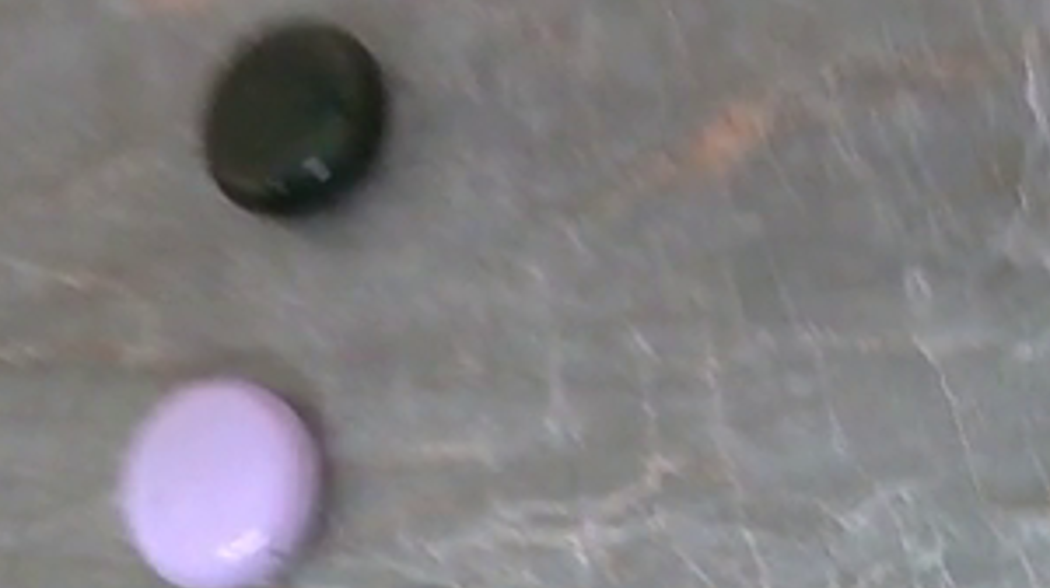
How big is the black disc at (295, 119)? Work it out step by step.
True size ≈ 4.8 cm
Opposite edges: (295, 19), (295, 215)
Size in the image = 215 - 19 = 196 px
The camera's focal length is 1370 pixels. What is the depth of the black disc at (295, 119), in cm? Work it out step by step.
Distance = focal length · true size / size in the image = 1370 · 4.8 / 196 = 33.6 cm
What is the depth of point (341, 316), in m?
0.328
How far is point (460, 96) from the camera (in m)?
0.327
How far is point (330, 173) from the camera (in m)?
0.318
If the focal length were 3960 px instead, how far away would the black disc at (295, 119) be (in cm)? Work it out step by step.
Distance = focal length · true size / size in the image = 3960 · 4.8 / 196 = 97.0 cm
